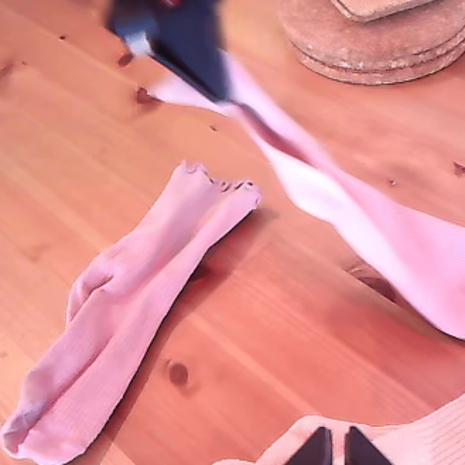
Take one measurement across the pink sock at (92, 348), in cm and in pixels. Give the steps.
Real size ~ 22.5 cm
Edges: (18, 456), (209, 180)
Size in pixels = sqrt((209 - 18)**2 + (456 - 180)**2) = 336 px
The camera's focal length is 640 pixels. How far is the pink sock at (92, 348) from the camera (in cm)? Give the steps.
Distance from the camera = focal length * real size / size in pixels = 640 * 22.5 / 336 = 42.9 cm
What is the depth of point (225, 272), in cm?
44.9
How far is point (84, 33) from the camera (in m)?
0.653
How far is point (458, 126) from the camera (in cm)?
52.9
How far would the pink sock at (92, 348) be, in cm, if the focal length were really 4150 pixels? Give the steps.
Distance from the camera = focal length * real size / size in pixels = 4150 * 22.5 / 336 = 277.9 cm
